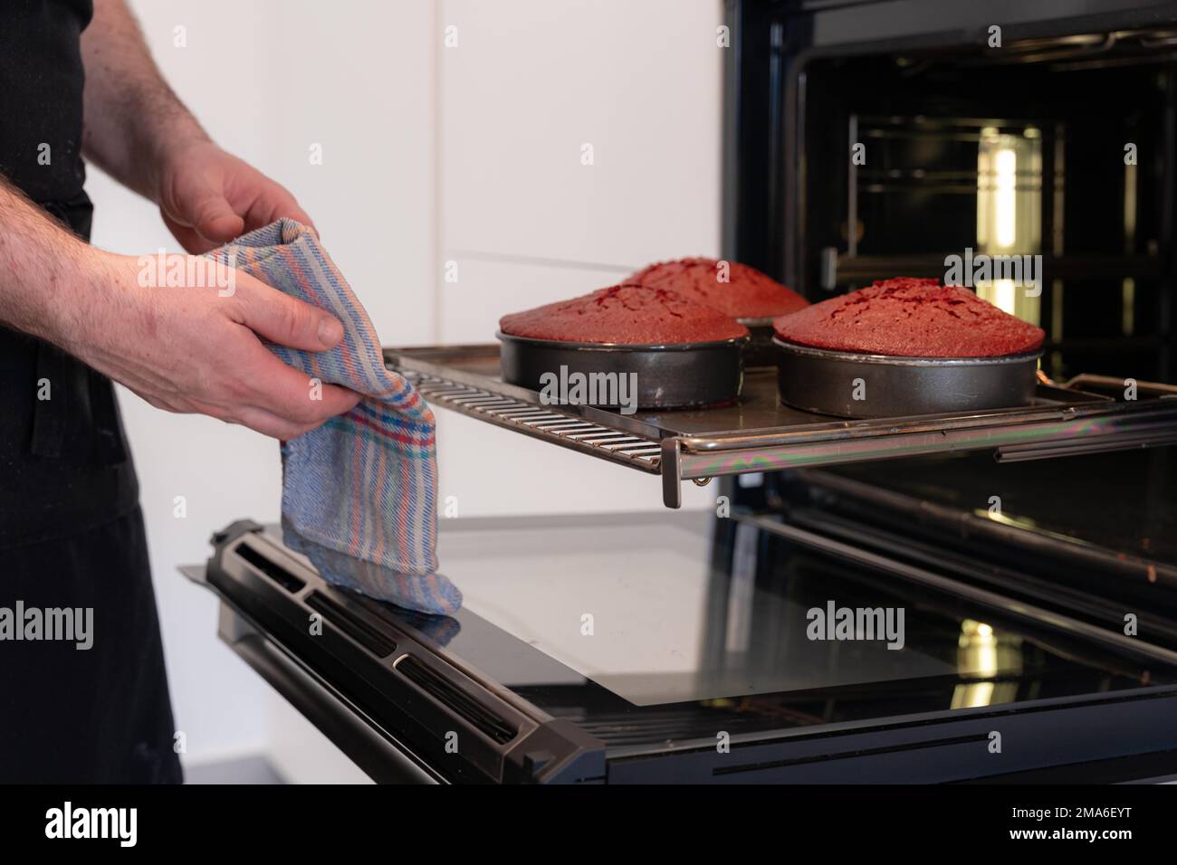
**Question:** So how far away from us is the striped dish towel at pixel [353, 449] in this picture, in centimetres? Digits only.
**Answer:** 149.4

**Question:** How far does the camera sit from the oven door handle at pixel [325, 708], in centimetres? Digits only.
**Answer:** 146.1

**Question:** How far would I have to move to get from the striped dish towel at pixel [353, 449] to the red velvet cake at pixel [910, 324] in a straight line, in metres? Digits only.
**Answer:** 0.387

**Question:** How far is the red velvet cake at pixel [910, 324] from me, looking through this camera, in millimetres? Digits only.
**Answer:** 1489

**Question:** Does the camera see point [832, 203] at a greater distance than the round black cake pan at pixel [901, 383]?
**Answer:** Yep.

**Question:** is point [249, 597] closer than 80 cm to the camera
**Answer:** Nope.

